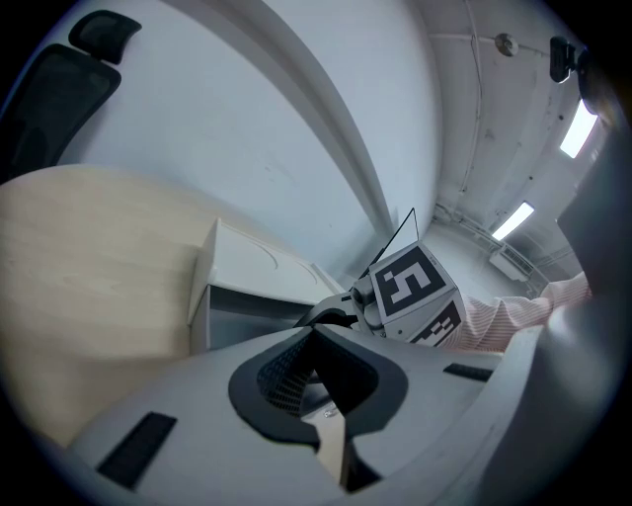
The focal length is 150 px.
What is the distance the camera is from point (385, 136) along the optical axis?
811 mm

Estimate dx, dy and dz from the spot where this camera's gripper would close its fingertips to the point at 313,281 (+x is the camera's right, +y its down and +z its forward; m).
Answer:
(-0.008, 0.013, 0.193)

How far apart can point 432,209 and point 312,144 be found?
319.3 centimetres

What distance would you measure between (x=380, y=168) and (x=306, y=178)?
0.563 metres

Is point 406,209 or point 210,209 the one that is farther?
point 406,209

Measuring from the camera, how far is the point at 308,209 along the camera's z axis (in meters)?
1.006

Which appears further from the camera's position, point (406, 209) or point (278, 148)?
point (406, 209)

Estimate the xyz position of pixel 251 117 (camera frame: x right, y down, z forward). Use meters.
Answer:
(-0.274, -0.581, 0.497)

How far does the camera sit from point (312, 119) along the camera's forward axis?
0.647 m

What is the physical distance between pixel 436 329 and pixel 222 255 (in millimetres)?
230

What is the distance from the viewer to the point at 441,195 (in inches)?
93.14

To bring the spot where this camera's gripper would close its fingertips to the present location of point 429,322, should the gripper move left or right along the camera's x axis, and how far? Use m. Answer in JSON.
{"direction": "right", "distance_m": 0.077}

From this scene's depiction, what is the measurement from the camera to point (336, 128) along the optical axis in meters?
0.749

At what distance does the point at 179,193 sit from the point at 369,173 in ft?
3.772

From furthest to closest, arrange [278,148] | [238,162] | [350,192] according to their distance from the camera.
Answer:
[350,192] > [278,148] > [238,162]

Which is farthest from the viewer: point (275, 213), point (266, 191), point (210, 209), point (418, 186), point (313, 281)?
point (418, 186)

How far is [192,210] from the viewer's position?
0.369 m

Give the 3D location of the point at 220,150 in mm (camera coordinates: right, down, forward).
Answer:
(-404, -428, 515)

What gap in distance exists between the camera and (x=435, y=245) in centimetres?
304.3

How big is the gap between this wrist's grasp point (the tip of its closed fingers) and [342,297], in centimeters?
9.6

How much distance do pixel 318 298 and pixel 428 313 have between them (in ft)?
0.580

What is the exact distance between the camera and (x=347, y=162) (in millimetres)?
958

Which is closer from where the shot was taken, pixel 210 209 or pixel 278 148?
pixel 210 209

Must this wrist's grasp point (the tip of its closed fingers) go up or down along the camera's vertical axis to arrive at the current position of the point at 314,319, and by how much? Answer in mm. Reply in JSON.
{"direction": "down", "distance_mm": 42}

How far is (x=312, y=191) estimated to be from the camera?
3.082 feet

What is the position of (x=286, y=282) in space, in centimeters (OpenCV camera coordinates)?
(-4.2, 5.2, 22.8)

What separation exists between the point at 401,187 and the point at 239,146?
1.436m
